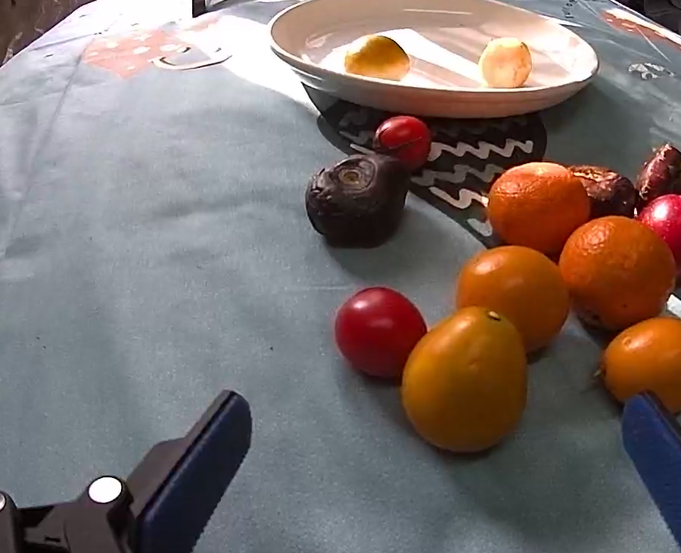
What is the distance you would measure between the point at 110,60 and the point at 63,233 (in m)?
0.243

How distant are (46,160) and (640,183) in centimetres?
35.3

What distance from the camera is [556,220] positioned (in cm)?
17.0

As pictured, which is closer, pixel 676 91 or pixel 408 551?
pixel 408 551

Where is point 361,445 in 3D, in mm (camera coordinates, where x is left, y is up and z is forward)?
(-5, -52, 136)

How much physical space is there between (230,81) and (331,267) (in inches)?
8.20

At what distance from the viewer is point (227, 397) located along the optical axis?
0.106 m

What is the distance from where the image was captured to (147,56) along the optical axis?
36.9cm

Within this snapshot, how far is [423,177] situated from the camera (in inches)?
9.30

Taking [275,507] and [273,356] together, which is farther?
[273,356]

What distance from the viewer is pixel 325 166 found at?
241mm

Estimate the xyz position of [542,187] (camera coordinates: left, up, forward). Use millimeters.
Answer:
(-80, 36, 171)

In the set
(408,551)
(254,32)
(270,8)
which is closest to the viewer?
(408,551)

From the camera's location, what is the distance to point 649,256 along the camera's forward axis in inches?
5.27

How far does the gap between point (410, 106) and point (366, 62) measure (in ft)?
0.148

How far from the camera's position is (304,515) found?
122 millimetres

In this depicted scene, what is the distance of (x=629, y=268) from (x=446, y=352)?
7.3cm

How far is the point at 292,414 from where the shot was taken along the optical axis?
146 millimetres

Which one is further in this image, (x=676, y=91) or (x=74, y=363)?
(x=676, y=91)

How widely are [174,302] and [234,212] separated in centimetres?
5.7

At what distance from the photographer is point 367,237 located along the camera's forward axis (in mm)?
196

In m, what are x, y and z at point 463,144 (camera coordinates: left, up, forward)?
(-0.070, 0.078, 0.259)

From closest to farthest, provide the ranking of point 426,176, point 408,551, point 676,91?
1. point 408,551
2. point 426,176
3. point 676,91
